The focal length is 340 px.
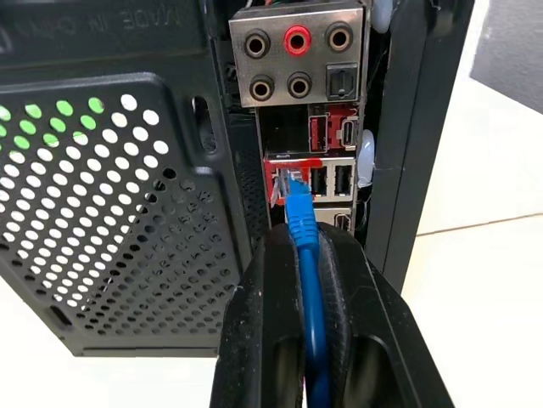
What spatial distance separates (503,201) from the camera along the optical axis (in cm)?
28.6

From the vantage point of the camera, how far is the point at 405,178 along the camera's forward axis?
0.123 metres

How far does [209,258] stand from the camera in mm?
149

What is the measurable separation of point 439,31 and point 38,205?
0.498 feet

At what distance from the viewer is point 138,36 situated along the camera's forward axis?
92 millimetres

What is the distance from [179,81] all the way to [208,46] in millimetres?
14

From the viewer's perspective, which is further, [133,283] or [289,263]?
[133,283]

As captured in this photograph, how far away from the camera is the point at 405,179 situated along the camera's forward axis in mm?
123

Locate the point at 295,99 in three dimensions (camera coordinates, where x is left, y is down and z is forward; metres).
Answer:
(-0.009, -0.033, 0.105)

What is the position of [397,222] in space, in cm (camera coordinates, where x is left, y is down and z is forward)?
(-5.3, 0.8, 13.5)

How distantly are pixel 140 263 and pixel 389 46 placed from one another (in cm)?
13.1

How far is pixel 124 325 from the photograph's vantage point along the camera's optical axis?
182 millimetres

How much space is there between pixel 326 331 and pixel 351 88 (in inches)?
2.81

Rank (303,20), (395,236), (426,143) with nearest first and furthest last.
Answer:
(303,20) < (426,143) < (395,236)

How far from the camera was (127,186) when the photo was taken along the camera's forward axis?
0.125m

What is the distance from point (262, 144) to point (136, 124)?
0.139ft

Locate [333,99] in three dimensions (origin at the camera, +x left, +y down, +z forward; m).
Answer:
(-0.021, -0.032, 0.105)

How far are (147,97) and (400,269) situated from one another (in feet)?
0.414

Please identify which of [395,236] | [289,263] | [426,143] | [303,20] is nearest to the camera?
[289,263]

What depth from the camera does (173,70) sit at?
9.9 centimetres

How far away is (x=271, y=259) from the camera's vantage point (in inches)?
2.87

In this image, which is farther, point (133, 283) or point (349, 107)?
point (133, 283)

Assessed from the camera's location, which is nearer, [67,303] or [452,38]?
[452,38]
